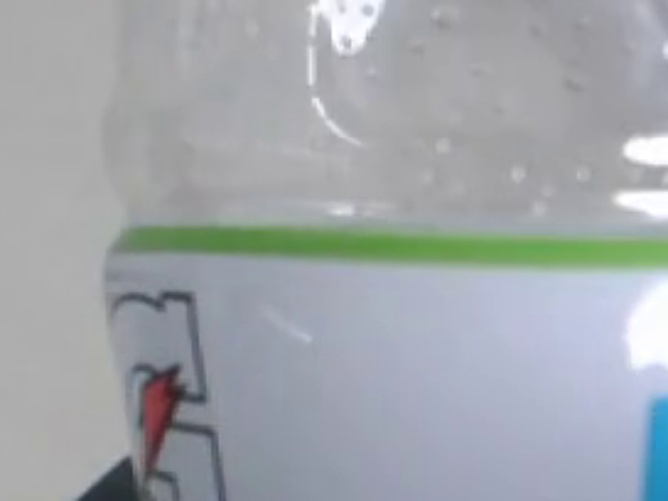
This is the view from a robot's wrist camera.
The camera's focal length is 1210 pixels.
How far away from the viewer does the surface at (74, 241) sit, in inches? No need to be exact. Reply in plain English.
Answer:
The surface at (74, 241) is at a depth of 14 inches.
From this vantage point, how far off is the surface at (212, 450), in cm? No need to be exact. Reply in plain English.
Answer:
The surface at (212, 450) is at a depth of 8 centimetres.
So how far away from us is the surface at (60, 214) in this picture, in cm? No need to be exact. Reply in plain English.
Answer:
The surface at (60, 214) sits 37 centimetres from the camera.
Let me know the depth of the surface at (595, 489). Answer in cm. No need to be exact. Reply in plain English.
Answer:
The distance from the camera to the surface at (595, 489) is 7 centimetres.
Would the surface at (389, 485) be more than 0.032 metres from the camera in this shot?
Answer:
Yes.
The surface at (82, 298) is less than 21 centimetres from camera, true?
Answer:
No.
